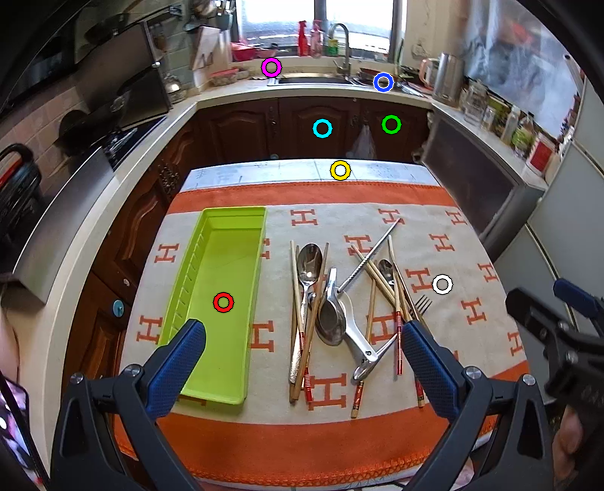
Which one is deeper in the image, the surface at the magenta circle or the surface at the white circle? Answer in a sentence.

The farther one is the surface at the magenta circle.

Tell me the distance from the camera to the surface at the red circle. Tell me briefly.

It's about 32.2 centimeters away.

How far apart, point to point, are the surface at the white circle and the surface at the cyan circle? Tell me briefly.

Around 86.8 centimeters, point to point.

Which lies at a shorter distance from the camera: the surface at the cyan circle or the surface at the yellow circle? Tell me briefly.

Going with the surface at the yellow circle.

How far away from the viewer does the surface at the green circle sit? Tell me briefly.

It's roughly 90.8 centimeters from the lens.

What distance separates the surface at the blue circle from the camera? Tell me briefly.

It's about 88.2 centimeters away.

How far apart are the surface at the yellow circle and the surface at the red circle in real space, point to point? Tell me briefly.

It comes to 41.0 centimeters.

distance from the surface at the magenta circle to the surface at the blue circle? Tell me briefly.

Around 67.0 centimeters.

